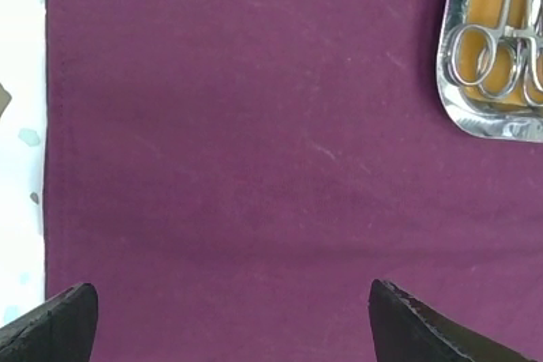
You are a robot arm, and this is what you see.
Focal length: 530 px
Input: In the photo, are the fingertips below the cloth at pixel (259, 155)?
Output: Yes.
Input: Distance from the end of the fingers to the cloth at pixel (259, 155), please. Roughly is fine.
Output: 0.11 metres.
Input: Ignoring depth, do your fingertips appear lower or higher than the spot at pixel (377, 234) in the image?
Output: Lower.
